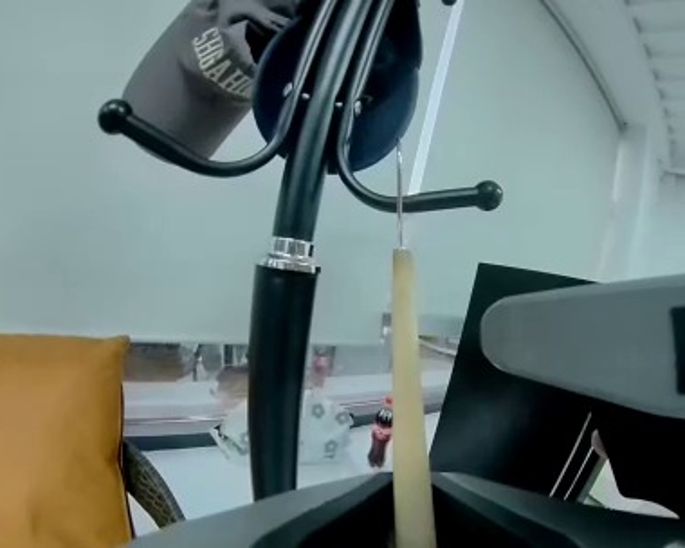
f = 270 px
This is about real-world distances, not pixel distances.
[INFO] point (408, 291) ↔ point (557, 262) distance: 152.8 cm
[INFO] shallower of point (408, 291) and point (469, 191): Point (408, 291)
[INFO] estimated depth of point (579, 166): 118.8 cm
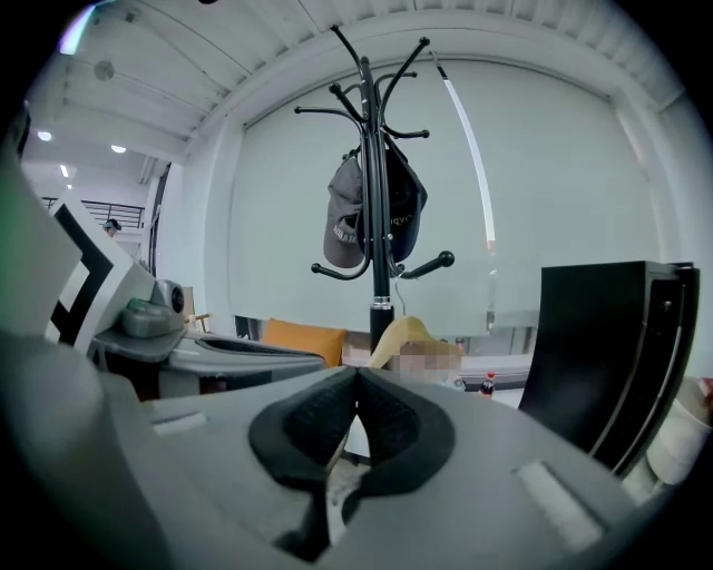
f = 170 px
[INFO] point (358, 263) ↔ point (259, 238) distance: 93.7 cm
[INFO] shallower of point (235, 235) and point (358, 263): Point (358, 263)
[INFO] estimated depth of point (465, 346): 109.4 cm
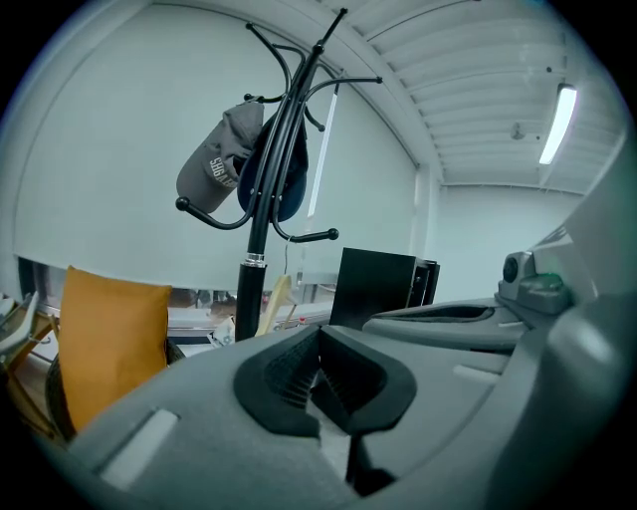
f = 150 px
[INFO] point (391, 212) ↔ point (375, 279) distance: 119.1 cm
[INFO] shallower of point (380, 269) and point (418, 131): Point (380, 269)
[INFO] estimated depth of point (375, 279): 61.4 cm
